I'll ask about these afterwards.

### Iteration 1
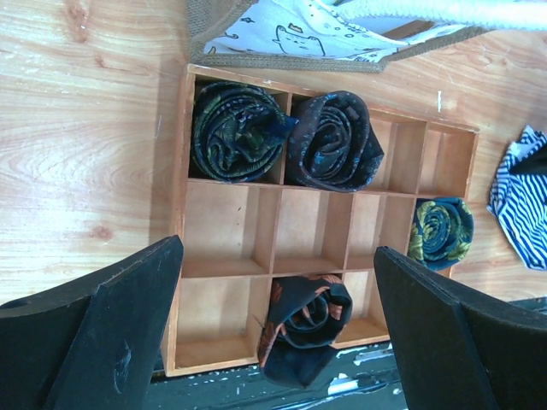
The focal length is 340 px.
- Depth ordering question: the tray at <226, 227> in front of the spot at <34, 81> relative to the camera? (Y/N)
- N.
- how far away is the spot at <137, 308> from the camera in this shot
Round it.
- 11 cm.
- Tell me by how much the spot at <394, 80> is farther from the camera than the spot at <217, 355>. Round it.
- 8 cm.

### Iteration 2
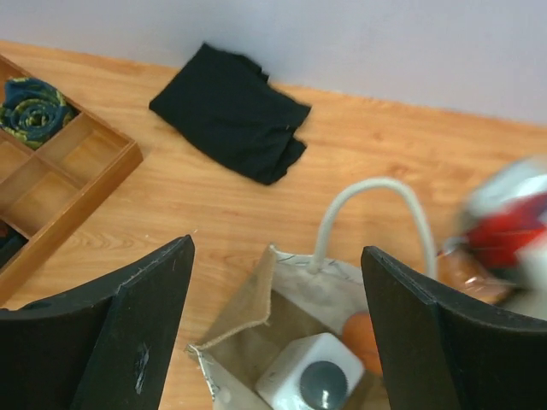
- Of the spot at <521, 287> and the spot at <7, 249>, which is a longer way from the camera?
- The spot at <7, 249>.
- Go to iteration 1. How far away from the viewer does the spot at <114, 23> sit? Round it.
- 27 cm.
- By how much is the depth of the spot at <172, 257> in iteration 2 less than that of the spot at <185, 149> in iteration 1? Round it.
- 14 cm.
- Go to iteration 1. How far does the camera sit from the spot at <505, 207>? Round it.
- 50 cm.
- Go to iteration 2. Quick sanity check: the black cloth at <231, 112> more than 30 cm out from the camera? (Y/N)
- Y.
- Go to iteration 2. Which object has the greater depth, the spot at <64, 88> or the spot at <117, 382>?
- The spot at <64, 88>.
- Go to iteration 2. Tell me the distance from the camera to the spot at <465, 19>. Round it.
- 47 cm.
